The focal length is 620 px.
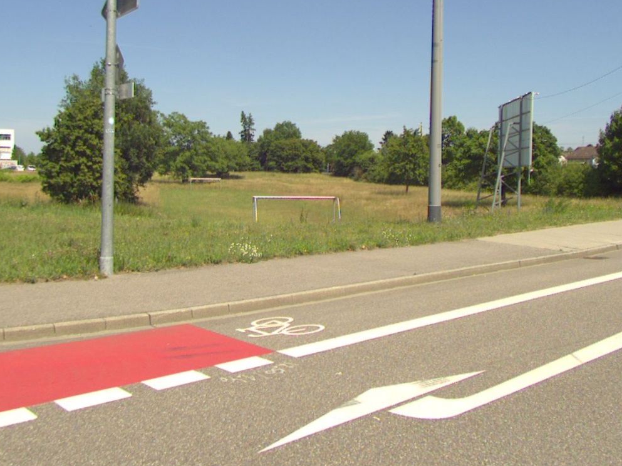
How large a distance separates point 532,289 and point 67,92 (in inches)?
2079

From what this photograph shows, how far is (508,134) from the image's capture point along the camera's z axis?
37.5 m

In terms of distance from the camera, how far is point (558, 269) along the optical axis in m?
11.6

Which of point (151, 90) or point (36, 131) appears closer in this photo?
point (36, 131)

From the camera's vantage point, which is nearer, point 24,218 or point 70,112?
point 24,218

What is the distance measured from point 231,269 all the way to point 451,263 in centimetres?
405

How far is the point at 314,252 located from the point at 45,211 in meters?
12.1

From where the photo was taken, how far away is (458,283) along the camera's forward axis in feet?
31.6

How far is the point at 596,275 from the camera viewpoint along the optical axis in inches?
429

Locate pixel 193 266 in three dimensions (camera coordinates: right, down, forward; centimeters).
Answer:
(-181, 50, 948)

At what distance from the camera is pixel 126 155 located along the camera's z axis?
58.1 m

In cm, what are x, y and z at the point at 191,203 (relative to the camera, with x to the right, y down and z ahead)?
(-1266, -295, 6452)

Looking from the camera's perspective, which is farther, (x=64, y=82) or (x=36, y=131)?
(x=64, y=82)

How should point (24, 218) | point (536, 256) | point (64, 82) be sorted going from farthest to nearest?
point (64, 82)
point (24, 218)
point (536, 256)

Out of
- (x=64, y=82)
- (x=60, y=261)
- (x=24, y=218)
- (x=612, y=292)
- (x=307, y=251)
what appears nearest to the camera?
(x=60, y=261)

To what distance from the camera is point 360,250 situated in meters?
12.4

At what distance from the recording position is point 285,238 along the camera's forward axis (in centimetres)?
1417

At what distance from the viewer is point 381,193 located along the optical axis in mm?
78113

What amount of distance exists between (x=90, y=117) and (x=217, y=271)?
40.5m

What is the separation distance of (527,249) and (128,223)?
33.5ft

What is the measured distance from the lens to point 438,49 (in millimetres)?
17902

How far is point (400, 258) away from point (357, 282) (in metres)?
2.75

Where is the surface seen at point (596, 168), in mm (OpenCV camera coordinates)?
(31592, -7110, 72969)
